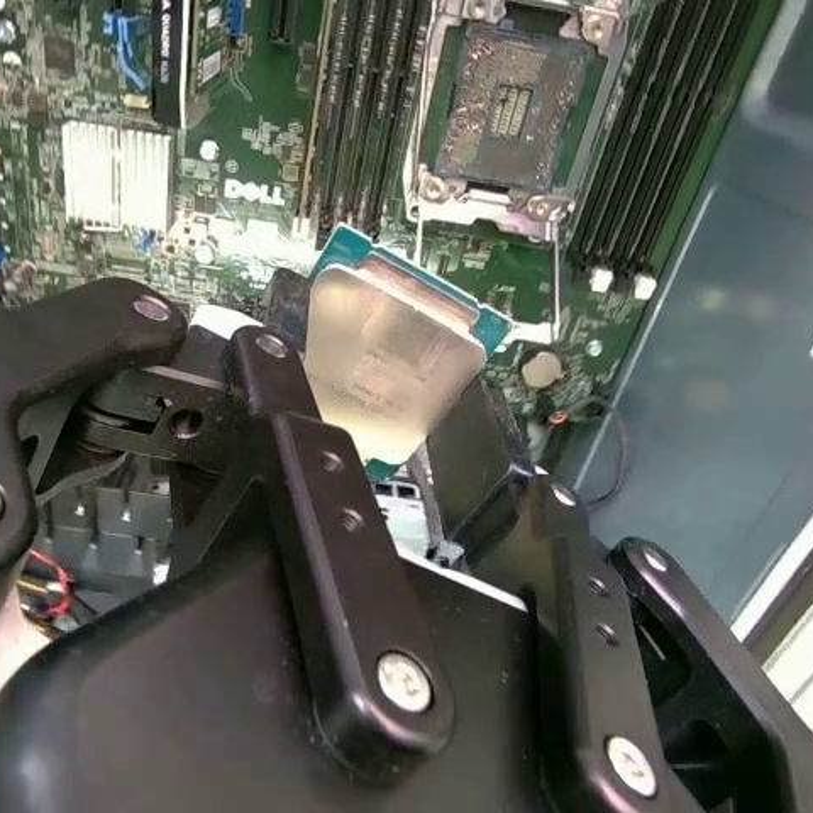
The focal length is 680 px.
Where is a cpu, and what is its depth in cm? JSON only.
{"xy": [383, 356], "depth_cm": 14.6}
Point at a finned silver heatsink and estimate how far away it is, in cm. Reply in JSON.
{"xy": [121, 170], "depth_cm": 28.2}
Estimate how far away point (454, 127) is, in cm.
27.5
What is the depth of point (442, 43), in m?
0.260
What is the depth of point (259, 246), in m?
0.307
